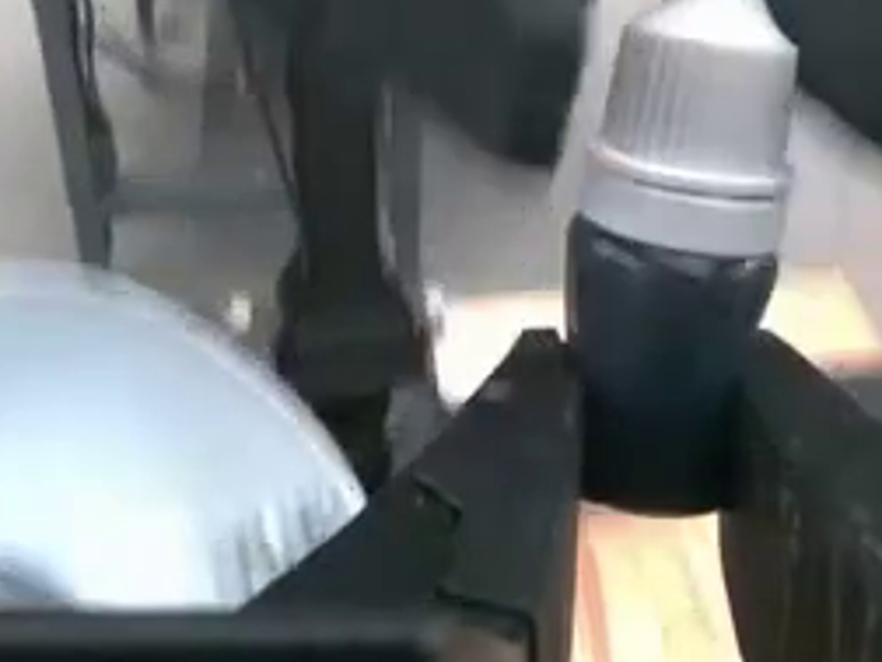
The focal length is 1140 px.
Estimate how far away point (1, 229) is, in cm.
232.6
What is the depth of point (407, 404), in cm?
68.2
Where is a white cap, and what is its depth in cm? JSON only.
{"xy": [687, 169], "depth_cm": 9.1}
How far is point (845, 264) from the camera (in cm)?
243.5
